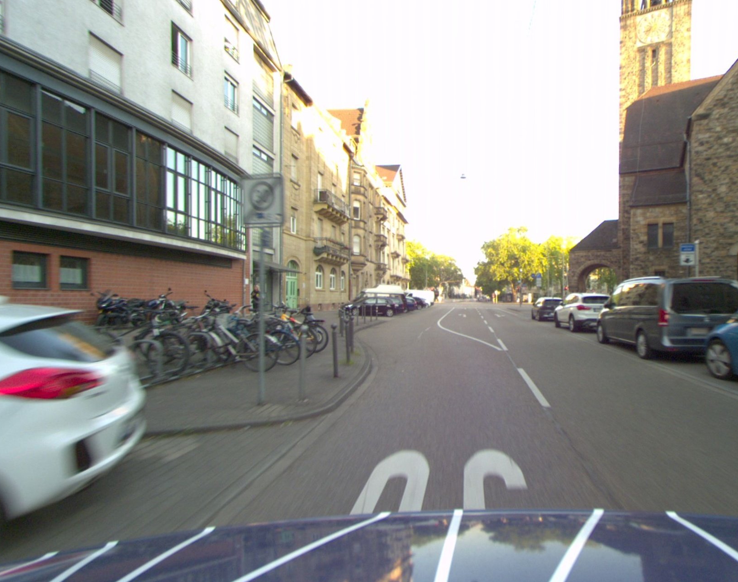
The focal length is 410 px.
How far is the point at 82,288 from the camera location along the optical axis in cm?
1538

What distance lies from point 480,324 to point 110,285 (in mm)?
15987

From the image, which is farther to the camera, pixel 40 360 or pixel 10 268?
pixel 10 268

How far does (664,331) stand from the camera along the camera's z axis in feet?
24.1

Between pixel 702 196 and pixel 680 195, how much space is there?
346cm

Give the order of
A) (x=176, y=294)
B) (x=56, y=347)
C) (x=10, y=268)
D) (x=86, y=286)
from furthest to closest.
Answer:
(x=176, y=294) → (x=86, y=286) → (x=10, y=268) → (x=56, y=347)

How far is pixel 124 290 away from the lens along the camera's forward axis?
1674 centimetres

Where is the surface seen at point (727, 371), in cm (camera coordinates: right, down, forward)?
(580, 130, 560)

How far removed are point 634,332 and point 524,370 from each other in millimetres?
2945

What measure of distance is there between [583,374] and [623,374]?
0.79m

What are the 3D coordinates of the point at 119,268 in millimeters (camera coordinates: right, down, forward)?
(-8197, -723, 16558)

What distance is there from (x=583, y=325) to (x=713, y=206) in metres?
11.1

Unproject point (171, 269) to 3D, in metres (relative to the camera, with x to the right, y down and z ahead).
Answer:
(-7.56, -0.81, 18.91)

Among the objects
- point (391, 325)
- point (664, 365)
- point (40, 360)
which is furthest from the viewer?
point (391, 325)

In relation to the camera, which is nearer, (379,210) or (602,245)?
(602,245)

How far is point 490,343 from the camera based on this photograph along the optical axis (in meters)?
13.3

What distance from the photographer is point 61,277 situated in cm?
1483

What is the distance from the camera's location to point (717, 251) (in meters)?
17.5

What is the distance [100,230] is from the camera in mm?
14766

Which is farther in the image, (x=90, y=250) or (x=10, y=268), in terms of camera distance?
(x=90, y=250)

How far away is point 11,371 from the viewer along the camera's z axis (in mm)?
3029

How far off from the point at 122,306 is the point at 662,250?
2529cm

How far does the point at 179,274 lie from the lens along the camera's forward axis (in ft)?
63.6
